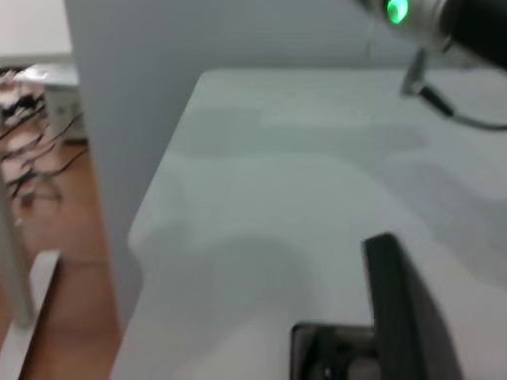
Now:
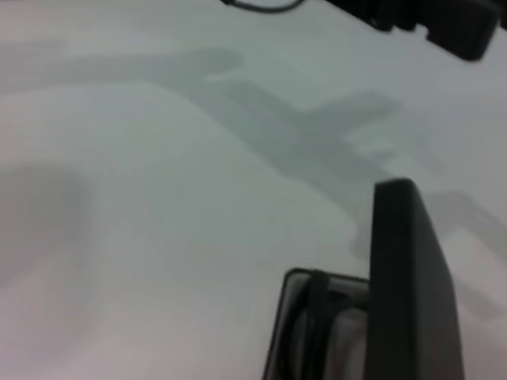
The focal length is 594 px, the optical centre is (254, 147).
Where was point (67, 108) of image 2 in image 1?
[284, 180]
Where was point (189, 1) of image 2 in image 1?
[396, 77]
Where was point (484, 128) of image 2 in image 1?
out of view
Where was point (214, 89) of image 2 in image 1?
[429, 175]
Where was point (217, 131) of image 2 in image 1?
[436, 224]
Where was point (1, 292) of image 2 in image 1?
[234, 370]
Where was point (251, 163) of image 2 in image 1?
[478, 267]
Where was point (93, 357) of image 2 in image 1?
out of view
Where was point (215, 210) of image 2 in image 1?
[442, 316]
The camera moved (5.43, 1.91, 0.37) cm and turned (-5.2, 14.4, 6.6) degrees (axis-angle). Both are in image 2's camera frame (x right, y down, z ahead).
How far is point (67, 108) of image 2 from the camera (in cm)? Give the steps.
Same point in image 1: (284, 180)
Lens distortion: small
With the camera's turn undone = (284, 180) rotated by (5.2, -14.4, -6.6) degrees = (134, 131)
Shift in x = 134 - 67 = 67 px
Pixels from centre = 134 - 254 = -120 px
Depth = (focal length * move right - pixels from centre * move ahead) / shift = (594 * 5.43 - (-120) * 0.37) / 67 = (3225.42 - (-44.4)) / 67 = 3269.82 / 67 = 48.8 cm
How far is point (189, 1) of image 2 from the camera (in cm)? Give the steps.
Same point in image 1: (396, 77)
Lens distortion: small
With the camera's turn undone = (396, 77) rotated by (5.2, -14.4, -6.6) degrees = (233, 17)
Shift in x = 233 - 189 = 44 px
Pixels from centre = 233 - 254 = -21 px
Depth = (focal length * move right - pixels from centre * move ahead) / shift = (594 * 5.43 - (-21) * 0.37) / 44 = (3225.42 - (-7.77)) / 44 = 3233.19 / 44 = 73.5 cm
